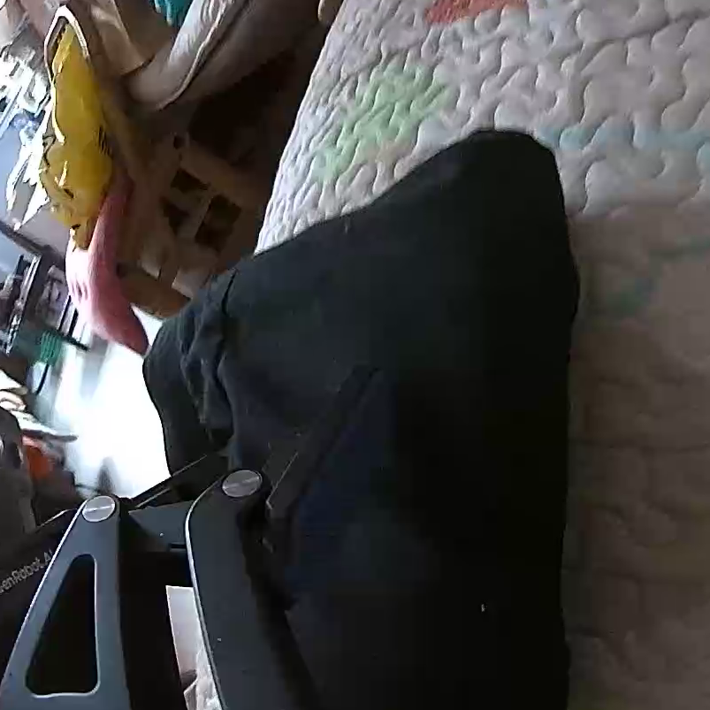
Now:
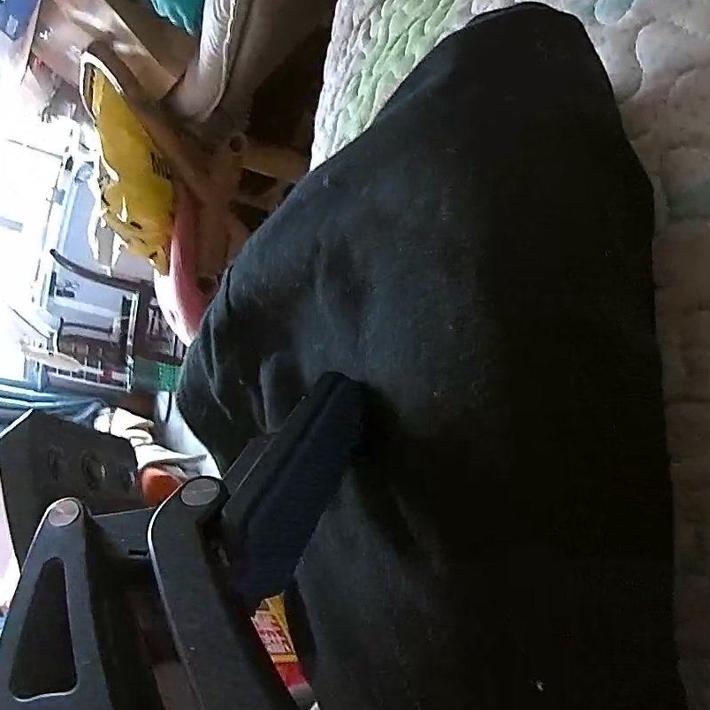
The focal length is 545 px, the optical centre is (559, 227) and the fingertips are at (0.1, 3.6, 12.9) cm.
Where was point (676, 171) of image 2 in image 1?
[599, 279]
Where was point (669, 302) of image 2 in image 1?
[580, 371]
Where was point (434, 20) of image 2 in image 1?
[421, 103]
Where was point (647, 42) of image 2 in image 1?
[596, 175]
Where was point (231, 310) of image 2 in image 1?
[225, 316]
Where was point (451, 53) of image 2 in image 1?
[457, 159]
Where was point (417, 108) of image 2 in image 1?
[428, 197]
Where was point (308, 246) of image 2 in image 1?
[313, 278]
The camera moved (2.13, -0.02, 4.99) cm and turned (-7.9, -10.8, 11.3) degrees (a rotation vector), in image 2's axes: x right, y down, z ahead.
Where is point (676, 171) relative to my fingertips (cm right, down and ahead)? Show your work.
Match in image 1: (599, 279)
Lens distortion: small
With the camera's turn undone = (599, 279) rotated by (7.9, 10.8, -11.3) degrees = (707, 185)
Parallax in x = 707 - 676 = 31 px
Pixels from centre = 707 - 559 = 148 px
Depth = (focal length * move right - pixels from centre * move ahead) / parallax = (545 * 2.13 - 148 * 4.99) / 31 = (1160.85 - 738.52) / 31 = 422.33 / 31 = 13.6 cm
Right of the camera = (x - centre x) * depth / focal length = (676 - 559) * 13.6 / 545 = 2.9 cm
Down from the camera = (y - centre y) * depth / focal length = (171 - 227) * 13.6 / 545 = -1.4 cm
Offset = (right, down, depth) - fingertips = (2.9, -1.4, 13.6) - (0.1, 3.6, 12.9) = (2.8, -5.0, 0.7) cm
Would closing now pinch that exact spot? no
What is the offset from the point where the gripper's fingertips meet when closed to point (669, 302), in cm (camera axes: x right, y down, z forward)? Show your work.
Match in image 1: (580, 371)
Lens distortion: small
With the camera's turn undone = (580, 371) rotated by (7.9, 10.8, -11.3) degrees = (703, 279)
Parallax in x = 703 - 669 = 34 px
Pixels from centre = 703 - 559 = 144 px
Depth = (focal length * move right - pixels from centre * move ahead) / parallax = (545 * 2.13 - 144 * 4.99) / 34 = (1160.85 - 718.56) / 34 = 442.29 / 34 = 13.0 cm
Right of the camera = (x - centre x) * depth / focal length = (669 - 559) * 13.0 / 545 = 2.6 cm
Down from the camera = (y - centre y) * depth / focal length = (302 - 227) * 13.0 / 545 = 1.8 cm
Offset = (right, down, depth) - fingertips = (2.6, 1.8, 13.0) - (0.1, 3.6, 12.9) = (2.5, -1.8, 0.1) cm
Would closing now pinch that exact spot? maybe
